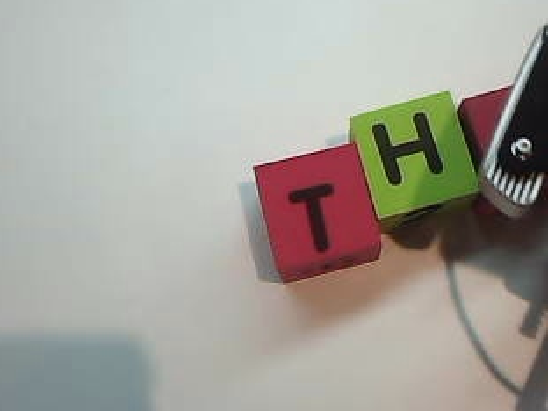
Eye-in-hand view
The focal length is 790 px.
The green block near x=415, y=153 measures 0.05 meters across.
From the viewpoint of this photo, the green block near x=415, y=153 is 0.37 meters away.
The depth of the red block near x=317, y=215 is 0.37 meters.
